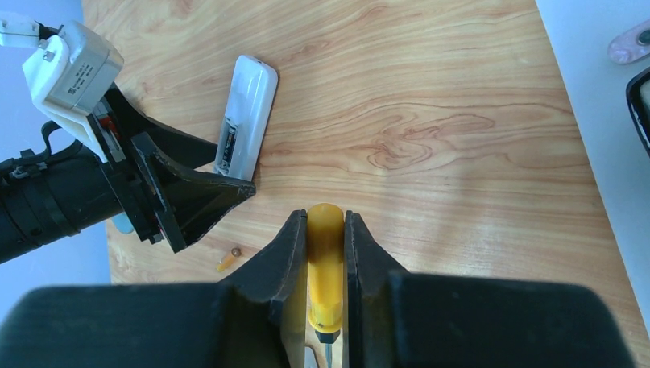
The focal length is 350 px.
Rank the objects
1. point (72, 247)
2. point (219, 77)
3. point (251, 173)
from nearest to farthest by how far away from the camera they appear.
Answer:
point (251, 173)
point (219, 77)
point (72, 247)

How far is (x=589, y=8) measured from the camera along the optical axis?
0.459 feet

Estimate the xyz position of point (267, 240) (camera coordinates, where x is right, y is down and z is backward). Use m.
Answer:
(-0.053, 0.052, -0.323)

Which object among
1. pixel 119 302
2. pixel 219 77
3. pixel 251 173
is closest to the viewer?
pixel 119 302

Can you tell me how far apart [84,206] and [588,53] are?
298 mm

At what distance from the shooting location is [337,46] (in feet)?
0.791

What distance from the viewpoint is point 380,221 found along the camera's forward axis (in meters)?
0.232

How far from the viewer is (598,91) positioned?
5.60 inches

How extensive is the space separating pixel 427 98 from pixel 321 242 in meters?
0.115

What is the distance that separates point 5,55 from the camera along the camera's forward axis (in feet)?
2.058

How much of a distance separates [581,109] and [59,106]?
27.0 centimetres

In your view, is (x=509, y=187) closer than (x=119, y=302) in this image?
No

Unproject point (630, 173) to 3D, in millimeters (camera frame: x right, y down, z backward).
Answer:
(123, -4, -138)

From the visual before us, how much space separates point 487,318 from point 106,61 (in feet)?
0.771

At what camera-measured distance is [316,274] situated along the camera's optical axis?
0.469 ft

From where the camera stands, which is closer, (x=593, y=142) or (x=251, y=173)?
(x=593, y=142)

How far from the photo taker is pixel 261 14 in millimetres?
294

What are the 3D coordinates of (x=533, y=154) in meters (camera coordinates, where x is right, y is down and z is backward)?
(0.101, -0.014, -0.166)

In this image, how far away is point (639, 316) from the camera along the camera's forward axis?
5.74 inches

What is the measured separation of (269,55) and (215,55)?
0.090m

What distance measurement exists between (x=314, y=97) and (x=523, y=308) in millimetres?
243

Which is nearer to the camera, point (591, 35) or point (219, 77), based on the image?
point (591, 35)

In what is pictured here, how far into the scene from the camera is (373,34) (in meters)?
0.220
